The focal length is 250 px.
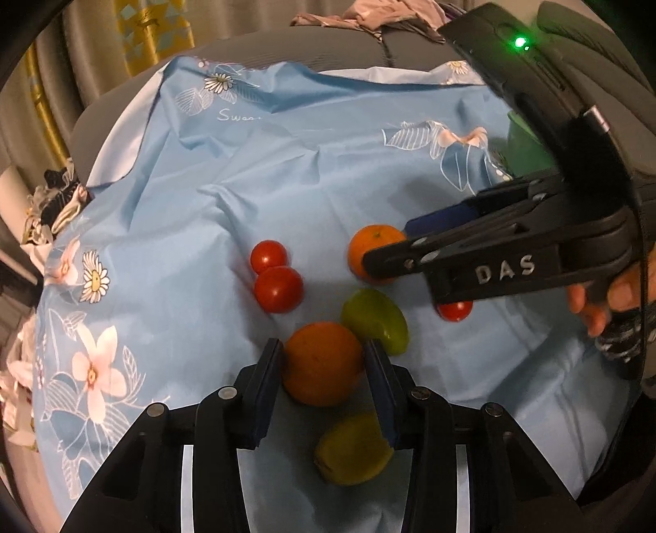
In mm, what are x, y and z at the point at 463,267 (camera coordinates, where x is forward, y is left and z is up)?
(78, -47, 5)

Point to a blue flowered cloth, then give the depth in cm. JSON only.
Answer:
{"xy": [172, 213], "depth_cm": 20.0}

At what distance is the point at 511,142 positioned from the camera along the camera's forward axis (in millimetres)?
223

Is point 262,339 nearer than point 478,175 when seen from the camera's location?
Yes

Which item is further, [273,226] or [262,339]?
[273,226]

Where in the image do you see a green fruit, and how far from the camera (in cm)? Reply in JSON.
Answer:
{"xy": [375, 320], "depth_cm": 13.0}

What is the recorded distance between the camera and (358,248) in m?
0.162

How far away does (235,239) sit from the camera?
179 mm

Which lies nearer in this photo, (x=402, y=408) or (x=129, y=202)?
(x=402, y=408)

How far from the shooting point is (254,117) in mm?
404

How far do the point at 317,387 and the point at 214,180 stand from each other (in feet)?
0.798

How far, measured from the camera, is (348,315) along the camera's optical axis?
137mm

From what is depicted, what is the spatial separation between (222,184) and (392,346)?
0.206m

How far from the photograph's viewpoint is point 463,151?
0.228 meters

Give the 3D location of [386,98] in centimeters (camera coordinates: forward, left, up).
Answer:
(41.7, -12.5, 38.1)

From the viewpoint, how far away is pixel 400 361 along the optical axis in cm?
14.4

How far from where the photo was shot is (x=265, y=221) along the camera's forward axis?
220 millimetres

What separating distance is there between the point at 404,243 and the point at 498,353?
4.06 inches

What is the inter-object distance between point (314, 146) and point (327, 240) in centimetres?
11.0

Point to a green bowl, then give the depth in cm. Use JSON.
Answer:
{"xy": [523, 148], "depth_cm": 19.9}
